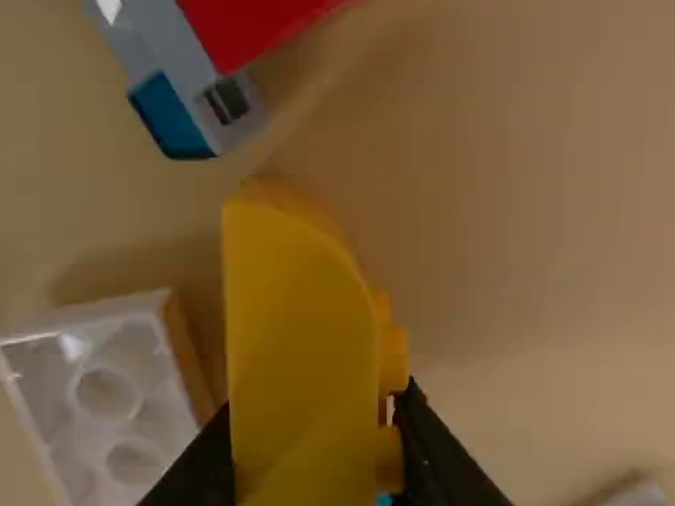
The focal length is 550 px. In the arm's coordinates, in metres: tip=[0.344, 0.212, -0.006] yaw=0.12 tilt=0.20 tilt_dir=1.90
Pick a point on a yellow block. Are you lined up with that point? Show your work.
Yellow block: pixel (300, 360)
Spot straight below the gripper: (322, 423)
Gap right in the picture ≈ -0.002 m
Gap up in the picture ≈ 0.024 m
Picture right, in the arm's axes = (cos(yaw), sin(yaw)) = (cos(0.12), sin(0.12)) = (0.993, 0.120)
Picture up, in the arm's axes = (-sin(yaw), cos(yaw)) = (-0.120, 0.993)
Move = gap right × picture right + gap up × picture up = -0.002 × (0.993, 0.120) + 0.024 × (-0.120, 0.993) = (-0.005, 0.024) m
New position = tip + move = (0.344, 0.212) + (-0.005, 0.024) = (0.339, 0.236) m
Distance to move = √((-0.005)² + 0.024²) = 0.025 m
Lined up (within 0.02 m)? 0.025 ≥ 0.02, so no
